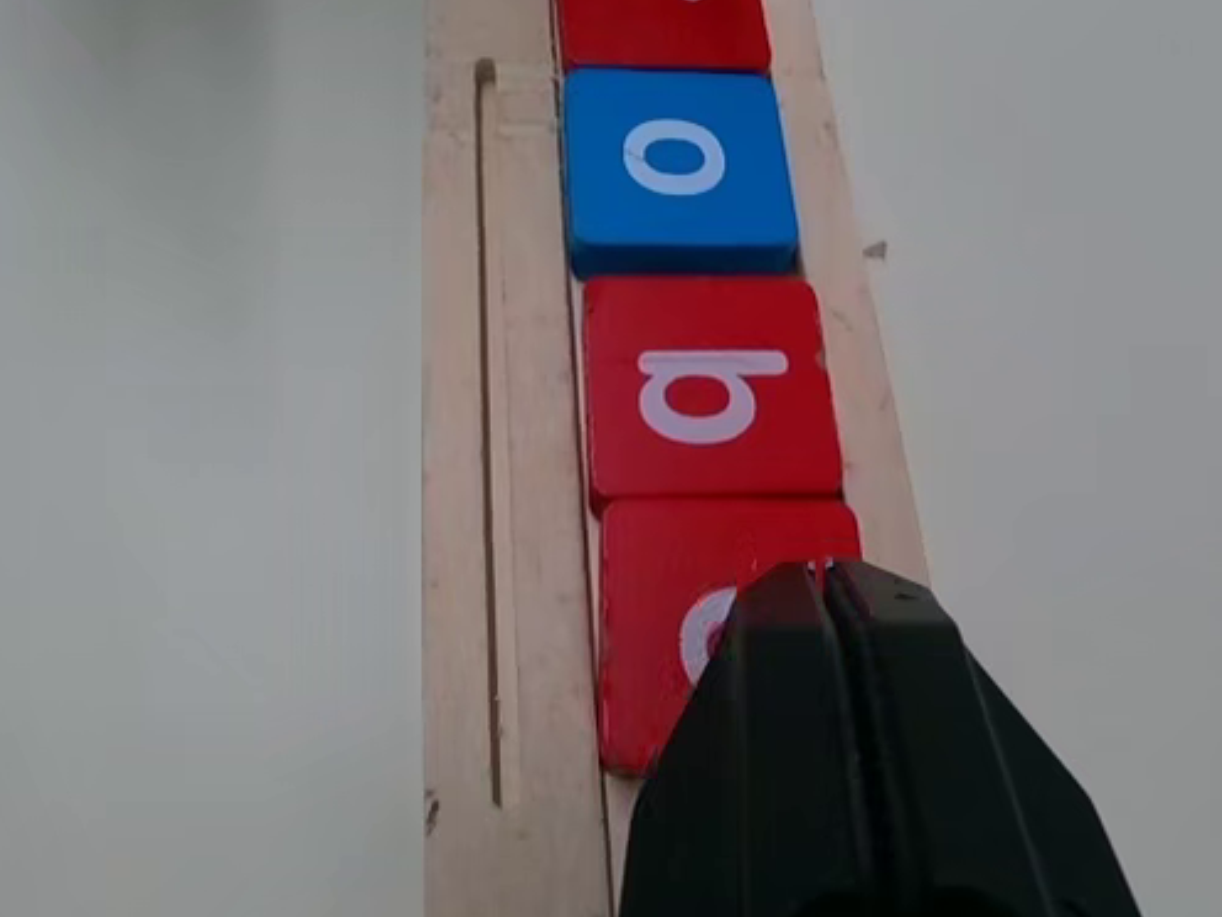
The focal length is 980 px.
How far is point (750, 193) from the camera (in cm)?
13.7
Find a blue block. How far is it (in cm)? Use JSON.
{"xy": [678, 183], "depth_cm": 13.6}
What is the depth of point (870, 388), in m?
0.140
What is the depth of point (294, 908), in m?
0.108
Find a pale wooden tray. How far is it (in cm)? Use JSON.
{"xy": [526, 822], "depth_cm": 10.4}
